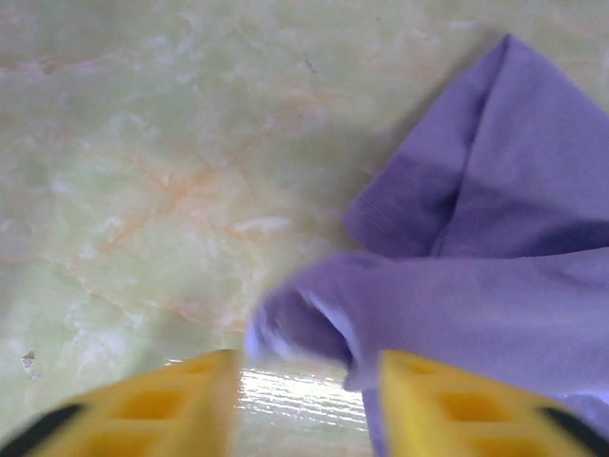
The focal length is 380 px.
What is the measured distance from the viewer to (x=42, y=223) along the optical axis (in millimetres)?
196

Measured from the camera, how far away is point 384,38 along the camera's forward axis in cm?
20.0

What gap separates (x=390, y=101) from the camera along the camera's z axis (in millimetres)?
202

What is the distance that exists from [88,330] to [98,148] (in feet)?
0.322

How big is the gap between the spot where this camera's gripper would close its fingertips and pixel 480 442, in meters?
0.046

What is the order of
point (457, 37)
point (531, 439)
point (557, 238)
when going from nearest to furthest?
1. point (531, 439)
2. point (557, 238)
3. point (457, 37)

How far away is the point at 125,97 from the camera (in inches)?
7.65

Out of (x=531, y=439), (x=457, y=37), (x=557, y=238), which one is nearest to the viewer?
(x=531, y=439)

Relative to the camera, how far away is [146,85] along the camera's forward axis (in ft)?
0.638

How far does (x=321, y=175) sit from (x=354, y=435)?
14.8cm

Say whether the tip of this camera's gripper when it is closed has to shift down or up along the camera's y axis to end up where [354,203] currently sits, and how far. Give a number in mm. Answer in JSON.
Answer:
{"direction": "up", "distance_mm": 43}

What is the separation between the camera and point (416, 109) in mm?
203

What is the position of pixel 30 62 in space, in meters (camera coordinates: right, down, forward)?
(-0.141, -0.085, 0.191)

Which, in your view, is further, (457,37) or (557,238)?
(457,37)

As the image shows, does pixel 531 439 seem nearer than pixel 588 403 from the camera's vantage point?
Yes

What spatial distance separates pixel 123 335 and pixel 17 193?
9.3 cm

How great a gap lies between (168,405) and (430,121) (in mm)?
184

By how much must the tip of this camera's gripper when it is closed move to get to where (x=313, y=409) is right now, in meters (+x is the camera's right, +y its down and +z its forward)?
(0.004, 0.072, 0.114)

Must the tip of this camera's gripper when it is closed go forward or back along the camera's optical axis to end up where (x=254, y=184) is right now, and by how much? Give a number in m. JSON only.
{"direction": "forward", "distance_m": 0.105}

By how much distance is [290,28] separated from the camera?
19.7 centimetres

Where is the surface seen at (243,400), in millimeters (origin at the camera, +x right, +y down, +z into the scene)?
(-34, 96, 207)

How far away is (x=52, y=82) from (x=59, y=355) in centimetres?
14.5

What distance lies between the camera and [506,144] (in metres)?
0.183

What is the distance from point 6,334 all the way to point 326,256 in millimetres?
177

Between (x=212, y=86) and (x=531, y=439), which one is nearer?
(x=531, y=439)

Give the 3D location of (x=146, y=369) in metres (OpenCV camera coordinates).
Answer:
(-0.087, 0.078, 0.203)

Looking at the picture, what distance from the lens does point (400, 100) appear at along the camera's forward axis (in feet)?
0.663
